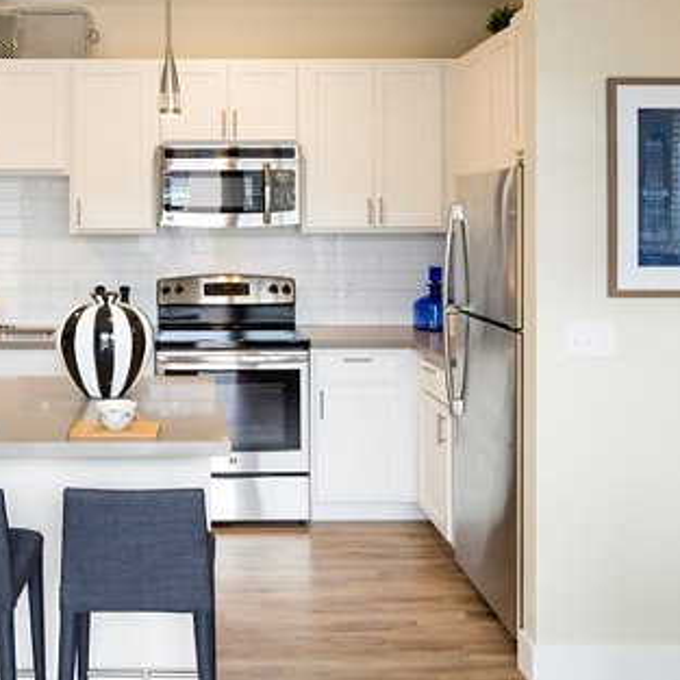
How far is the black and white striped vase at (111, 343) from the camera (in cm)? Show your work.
Edge pixels: (104, 285), (104, 400)
Real size ~ 34.8 cm
Size in pixels = 400 - 285 = 115 px
Focal length ~ 1420 px
Distance = focal length * real size / size in pixels = 1420 * 34.8 / 115 = 429.7 cm
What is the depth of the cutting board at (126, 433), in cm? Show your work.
Edge pixels: (69, 429), (160, 429)
Real size ~ 23.6 cm
Size in pixels = 160 - 69 = 91 px
Distance = focal length * real size / size in pixels = 1420 * 23.6 / 91 = 368.3 cm
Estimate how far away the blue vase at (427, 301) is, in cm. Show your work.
Edge pixels: (430, 266), (430, 332)
Real size ~ 33.8 cm
Size in pixels = 332 - 266 = 66 px
Distance = focal length * real size / size in pixels = 1420 * 33.8 / 66 = 727.2 cm
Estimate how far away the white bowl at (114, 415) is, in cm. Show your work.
Edge pixels: (96, 411), (136, 411)
Real size ~ 10.7 cm
Size in pixels = 136 - 96 = 40 px
Distance = focal length * real size / size in pixels = 1420 * 10.7 / 40 = 379.8 cm
